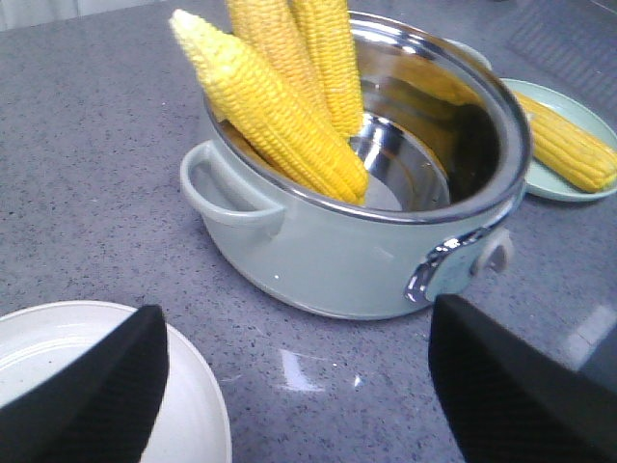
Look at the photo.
[request] Which sideways move, left or right, lines the gripper up with the pot located at (442,144)?
(A) left
(B) right
[reply] (B)
[request] Toward which side of the frame must the pale plate located at (45,337) be moved to get to the corn? Choose left or right.
(A) right
(B) left
[reply] (A)
[request] Would a 10 cm advance of the gripper push its fingertips past the spot where they're even with the pot located at (442,144)?
(A) Yes
(B) No
[reply] (B)
[request] Should the pale plate located at (45,337) go down or up in the frame in order to reach the pot located at (442,144)?
(A) up
(B) down
[reply] (A)
